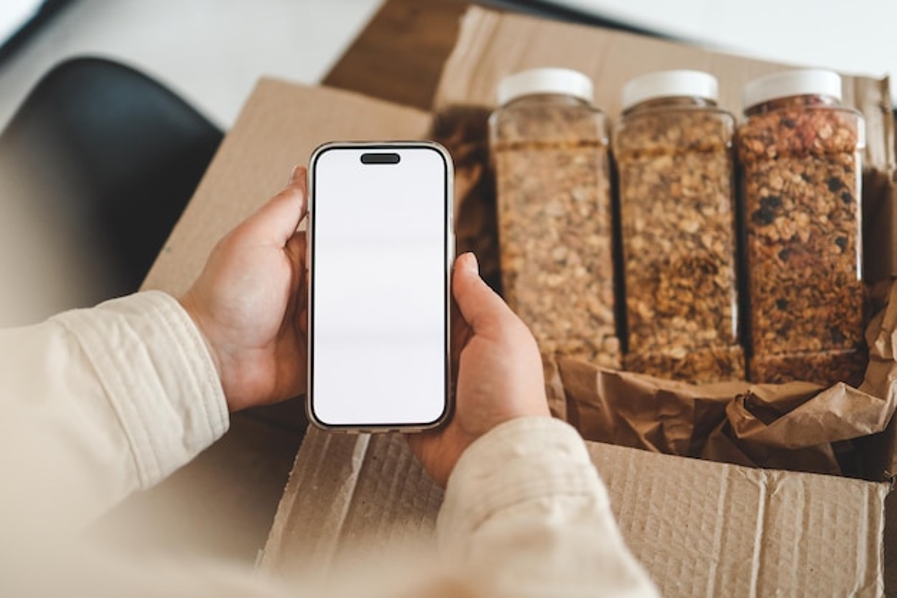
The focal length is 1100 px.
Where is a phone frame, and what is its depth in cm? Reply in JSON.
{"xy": [446, 281], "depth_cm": 59.1}
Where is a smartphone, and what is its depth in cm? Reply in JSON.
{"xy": [379, 286], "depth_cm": 59.5}
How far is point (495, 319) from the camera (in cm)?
57.2
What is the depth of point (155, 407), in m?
0.56
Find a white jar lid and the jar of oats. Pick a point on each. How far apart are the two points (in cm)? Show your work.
White jar lid: pixel (545, 85), depth ≈ 68.3 cm
Jar of oats: pixel (801, 228), depth ≈ 65.3 cm
Gap in the image plane ≈ 17.5 cm
Depth gap = 68.3 − 65.3 = 3.0 cm
Total distance = √(gap in the image plane² + depth gap²) = √(17.5² + 3.0²) = 17.8 cm
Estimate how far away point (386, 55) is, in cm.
91.5
